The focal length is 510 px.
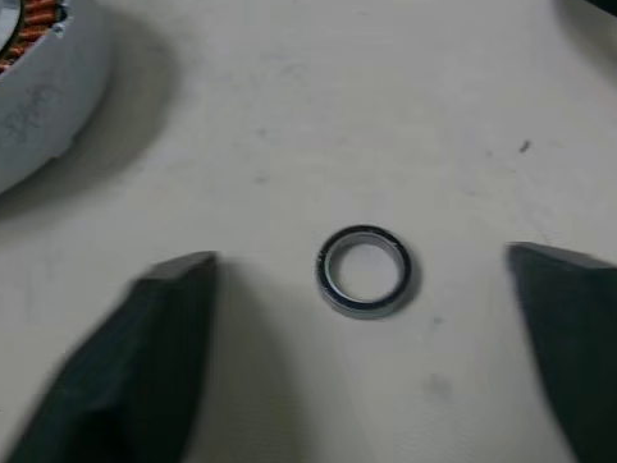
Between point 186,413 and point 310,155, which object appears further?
point 310,155

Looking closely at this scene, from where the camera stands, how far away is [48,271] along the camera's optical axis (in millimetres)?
110

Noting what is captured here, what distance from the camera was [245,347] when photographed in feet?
0.327

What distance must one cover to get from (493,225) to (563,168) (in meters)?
0.026

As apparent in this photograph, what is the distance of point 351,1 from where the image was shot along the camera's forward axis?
0.152 m

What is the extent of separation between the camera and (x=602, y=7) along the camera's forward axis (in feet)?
0.401

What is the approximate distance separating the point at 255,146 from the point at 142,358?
0.071 metres

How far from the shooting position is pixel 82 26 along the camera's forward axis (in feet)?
0.395

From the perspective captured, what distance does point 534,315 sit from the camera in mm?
86

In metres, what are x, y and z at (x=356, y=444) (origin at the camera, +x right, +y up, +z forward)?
(0.009, -0.038, 0.091)

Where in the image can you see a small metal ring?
[362, 270]

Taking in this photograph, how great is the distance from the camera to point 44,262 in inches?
4.36

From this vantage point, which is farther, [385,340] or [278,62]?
[278,62]

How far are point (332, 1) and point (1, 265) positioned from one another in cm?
11.7

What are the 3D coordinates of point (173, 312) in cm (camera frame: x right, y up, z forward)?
(-2.0, -1.2, 7.6)

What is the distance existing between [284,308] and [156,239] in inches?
1.33

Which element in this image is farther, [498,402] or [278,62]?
[278,62]

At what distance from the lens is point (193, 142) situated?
4.98 inches
